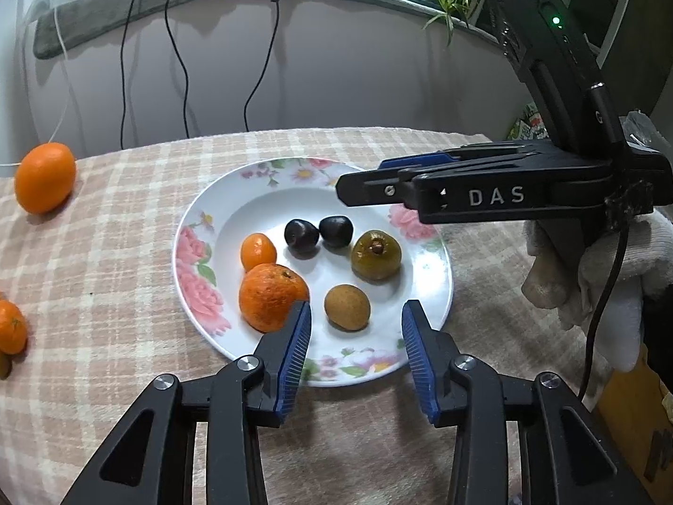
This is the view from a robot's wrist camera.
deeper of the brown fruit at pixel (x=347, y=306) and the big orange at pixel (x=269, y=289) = the brown fruit
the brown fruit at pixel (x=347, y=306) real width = 28 mm
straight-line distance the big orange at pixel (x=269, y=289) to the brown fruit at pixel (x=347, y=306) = 45 mm
